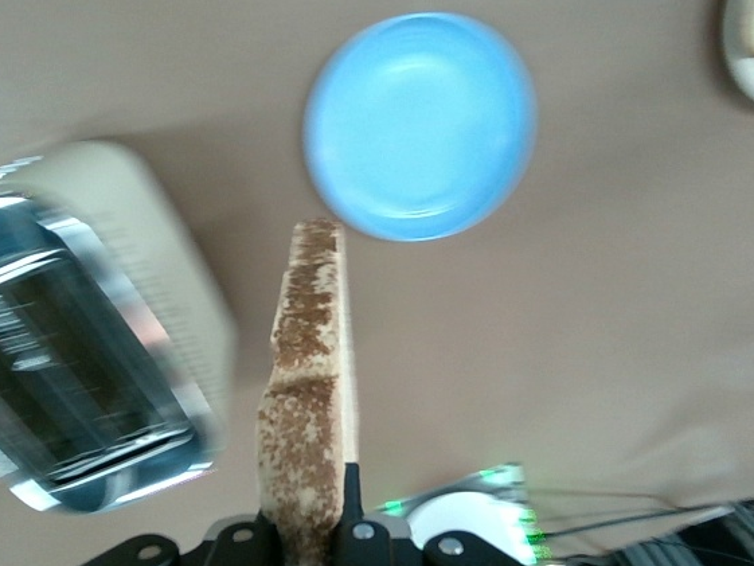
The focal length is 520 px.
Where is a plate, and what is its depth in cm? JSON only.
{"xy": [420, 112], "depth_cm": 47.3}
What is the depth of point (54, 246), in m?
0.31
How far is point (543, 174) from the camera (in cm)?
52.4
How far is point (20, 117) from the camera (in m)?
0.43
